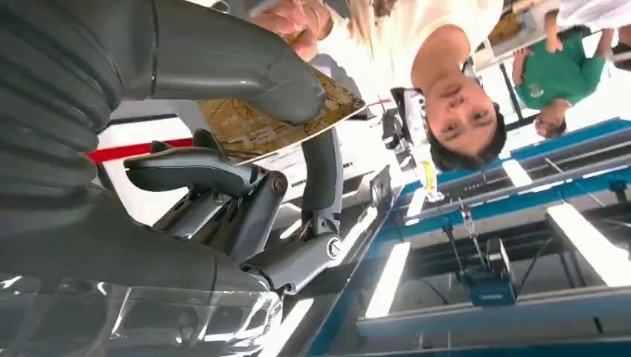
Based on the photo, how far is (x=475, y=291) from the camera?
200.1 centimetres

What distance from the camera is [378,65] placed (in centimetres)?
83.9

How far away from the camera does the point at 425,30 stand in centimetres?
77.2

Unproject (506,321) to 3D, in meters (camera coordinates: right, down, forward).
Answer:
(1.224, 0.906, 2.051)

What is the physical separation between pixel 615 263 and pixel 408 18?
2.347 meters

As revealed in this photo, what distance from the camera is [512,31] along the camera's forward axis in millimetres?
2409

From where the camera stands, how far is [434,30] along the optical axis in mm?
772

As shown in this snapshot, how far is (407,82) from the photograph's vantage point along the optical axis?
0.854 metres

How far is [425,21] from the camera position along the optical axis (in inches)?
29.94

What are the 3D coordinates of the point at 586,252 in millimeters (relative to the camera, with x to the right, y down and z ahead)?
(1925, 510, 2266)

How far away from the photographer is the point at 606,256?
7.066 feet

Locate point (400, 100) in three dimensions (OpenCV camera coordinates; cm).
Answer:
(53.3, -51.0, 202.5)

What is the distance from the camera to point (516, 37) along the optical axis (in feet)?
7.918
